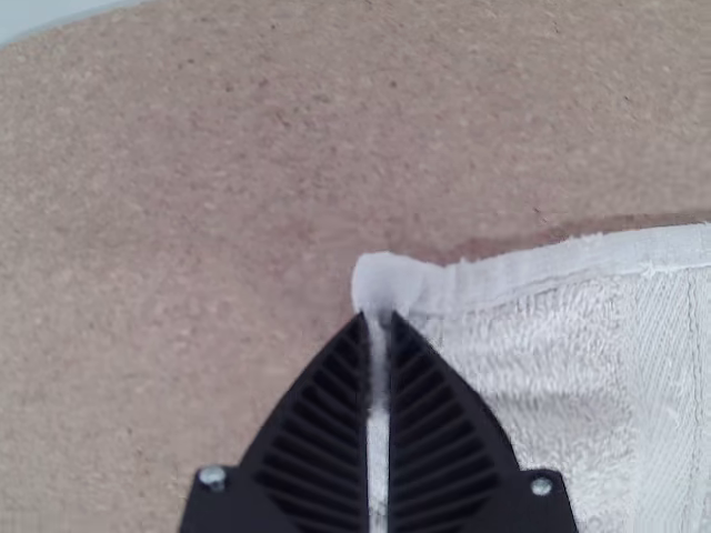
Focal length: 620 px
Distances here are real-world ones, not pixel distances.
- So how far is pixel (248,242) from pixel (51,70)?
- Around 6.7 centimetres
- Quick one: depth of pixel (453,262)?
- Around 12.8 centimetres
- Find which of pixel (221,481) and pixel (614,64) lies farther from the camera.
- Pixel (614,64)
